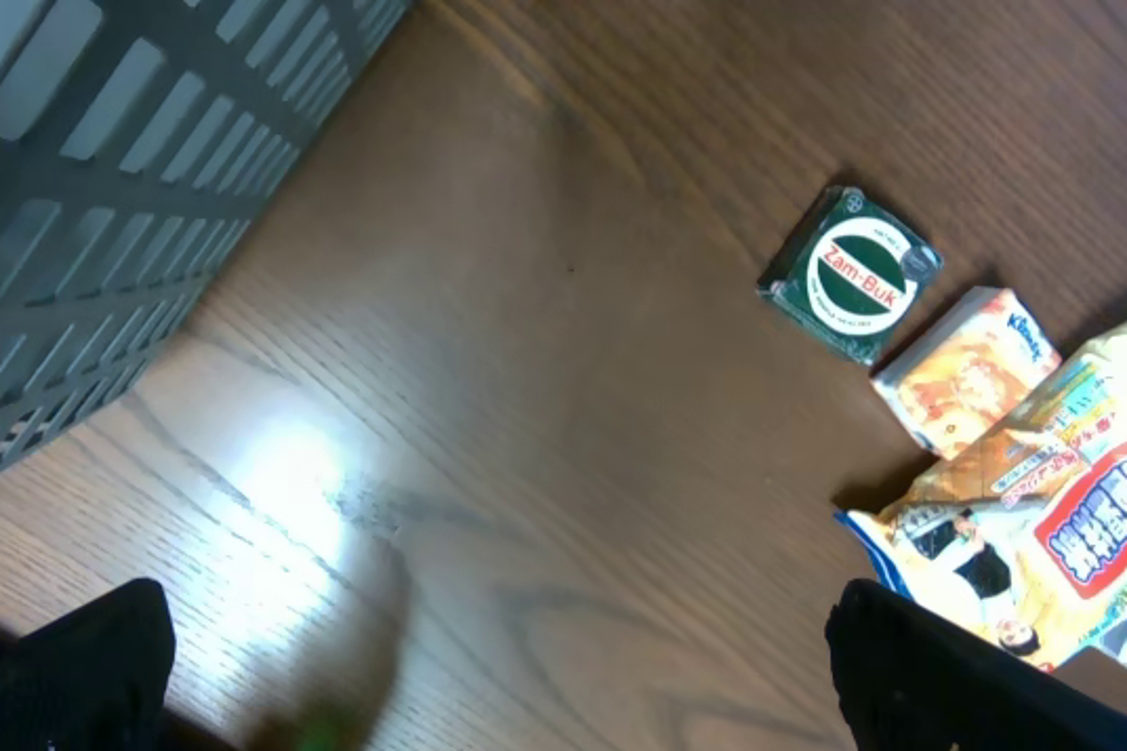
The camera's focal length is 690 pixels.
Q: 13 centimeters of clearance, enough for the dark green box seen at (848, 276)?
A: yes
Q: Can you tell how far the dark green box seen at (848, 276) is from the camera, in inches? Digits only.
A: 12.9
